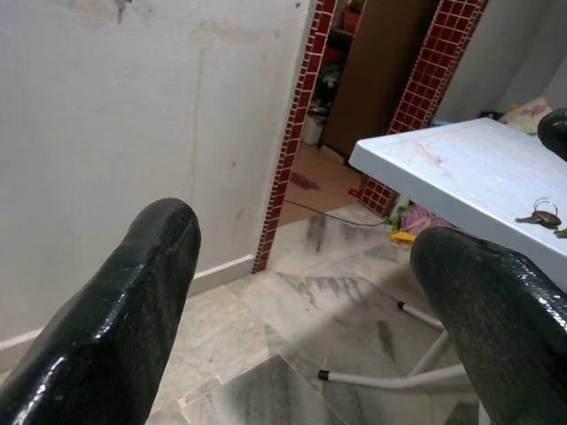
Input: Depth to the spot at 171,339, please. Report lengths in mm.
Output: 82 mm
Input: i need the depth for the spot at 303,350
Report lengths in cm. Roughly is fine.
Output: 112 cm
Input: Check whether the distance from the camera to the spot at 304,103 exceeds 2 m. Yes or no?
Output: no
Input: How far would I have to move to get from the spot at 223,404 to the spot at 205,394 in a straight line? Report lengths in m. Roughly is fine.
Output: 0.05 m
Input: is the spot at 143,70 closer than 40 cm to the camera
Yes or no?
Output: no
